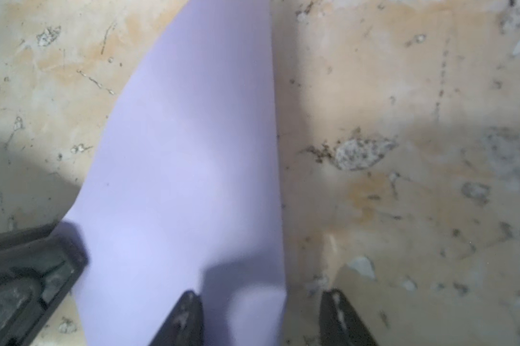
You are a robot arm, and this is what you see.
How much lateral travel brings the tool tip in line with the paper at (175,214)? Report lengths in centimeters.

2.7 centimeters to the left, roughly.

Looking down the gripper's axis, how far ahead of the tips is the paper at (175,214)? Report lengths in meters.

Approximately 0.022 meters.

